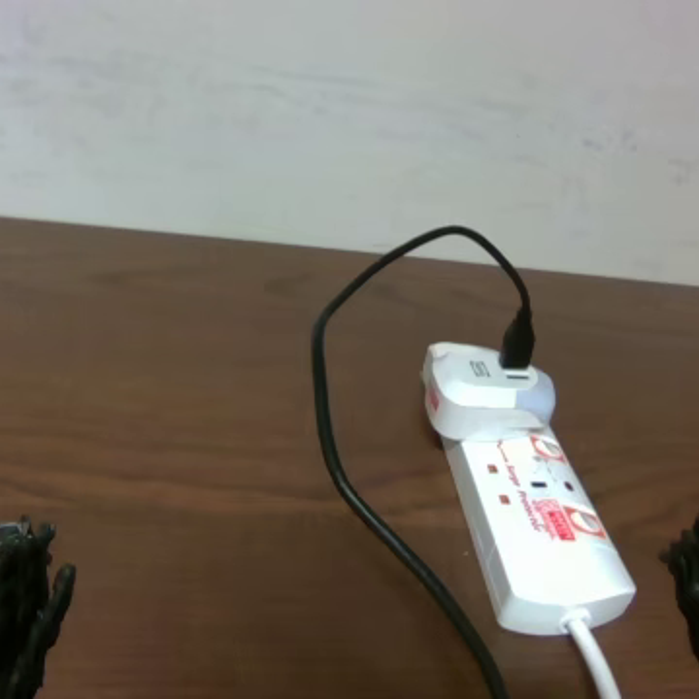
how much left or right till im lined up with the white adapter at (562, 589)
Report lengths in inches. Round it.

right by 3 inches

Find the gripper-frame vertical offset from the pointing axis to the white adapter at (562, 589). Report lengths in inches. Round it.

down by 5 inches

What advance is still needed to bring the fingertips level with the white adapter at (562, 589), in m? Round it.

0.13 metres

